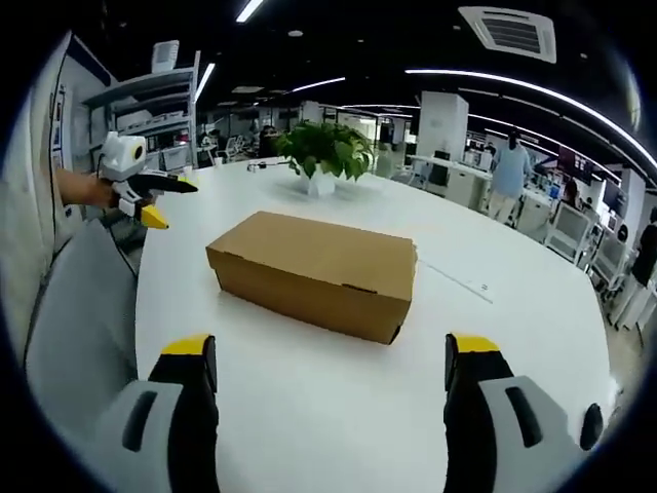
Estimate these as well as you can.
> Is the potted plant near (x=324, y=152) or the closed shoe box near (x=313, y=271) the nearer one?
closed shoe box
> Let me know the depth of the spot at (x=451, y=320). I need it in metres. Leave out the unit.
0.299
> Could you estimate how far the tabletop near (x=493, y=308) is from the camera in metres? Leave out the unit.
0.314
